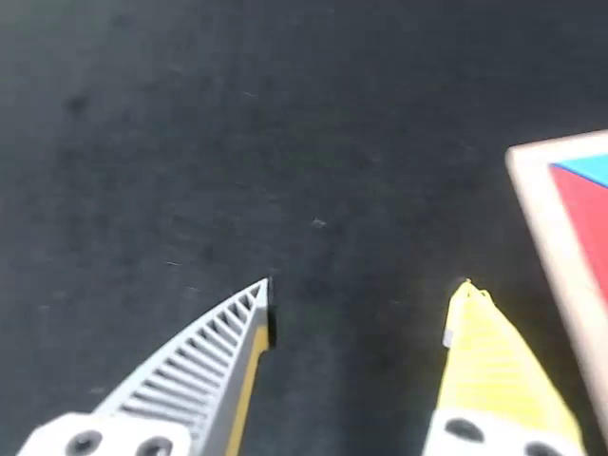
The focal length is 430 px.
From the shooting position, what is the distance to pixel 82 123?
0.840ft

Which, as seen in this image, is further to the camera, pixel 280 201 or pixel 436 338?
pixel 280 201

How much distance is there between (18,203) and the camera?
23.7 cm

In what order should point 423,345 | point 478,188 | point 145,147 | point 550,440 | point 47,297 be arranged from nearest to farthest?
point 550,440 < point 423,345 < point 478,188 < point 47,297 < point 145,147

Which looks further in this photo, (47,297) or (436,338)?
(47,297)

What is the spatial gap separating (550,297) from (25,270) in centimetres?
23.4

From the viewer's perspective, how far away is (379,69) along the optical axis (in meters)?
0.23

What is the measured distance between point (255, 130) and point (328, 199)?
0.194 ft

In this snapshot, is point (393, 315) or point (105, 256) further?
point (105, 256)

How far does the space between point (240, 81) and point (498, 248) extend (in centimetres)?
16.0

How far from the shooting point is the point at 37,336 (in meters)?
0.20

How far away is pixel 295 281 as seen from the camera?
183 millimetres

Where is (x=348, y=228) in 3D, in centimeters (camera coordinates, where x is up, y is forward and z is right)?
(-0.3, 18.9, 2.4)

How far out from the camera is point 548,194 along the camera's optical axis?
0.17m

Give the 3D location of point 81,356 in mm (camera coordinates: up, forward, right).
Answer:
(-58, 188, -92)

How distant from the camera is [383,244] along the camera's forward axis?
182 millimetres

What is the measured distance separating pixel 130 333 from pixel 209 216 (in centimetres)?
6.2

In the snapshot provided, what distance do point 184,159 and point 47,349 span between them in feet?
0.36

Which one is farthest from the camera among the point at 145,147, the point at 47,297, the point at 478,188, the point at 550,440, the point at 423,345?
the point at 145,147

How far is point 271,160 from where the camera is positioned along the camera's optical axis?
215mm

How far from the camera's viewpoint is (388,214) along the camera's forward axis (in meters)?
0.19

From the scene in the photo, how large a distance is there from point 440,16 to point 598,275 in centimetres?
15.6

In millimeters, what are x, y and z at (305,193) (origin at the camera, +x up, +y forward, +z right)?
(14, 202, 5)
